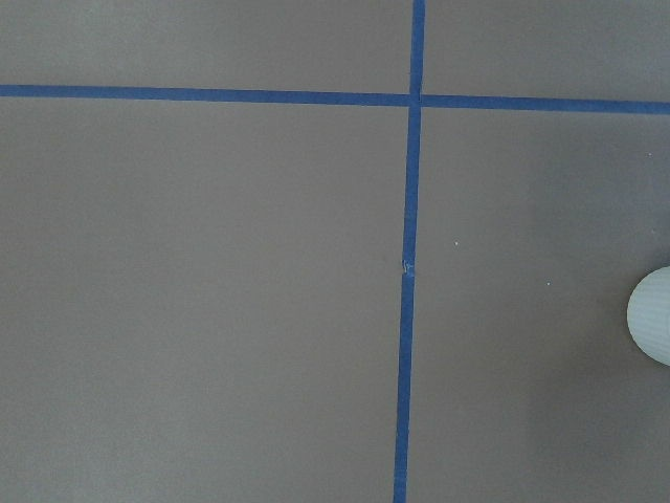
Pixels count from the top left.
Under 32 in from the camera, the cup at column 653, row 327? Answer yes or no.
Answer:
yes
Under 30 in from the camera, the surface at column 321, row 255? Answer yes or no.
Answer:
yes
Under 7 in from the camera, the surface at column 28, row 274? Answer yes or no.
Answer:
no
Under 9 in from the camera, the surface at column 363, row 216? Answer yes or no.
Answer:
no
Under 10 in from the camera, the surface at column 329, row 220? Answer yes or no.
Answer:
no
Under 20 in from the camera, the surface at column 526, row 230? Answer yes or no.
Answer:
yes
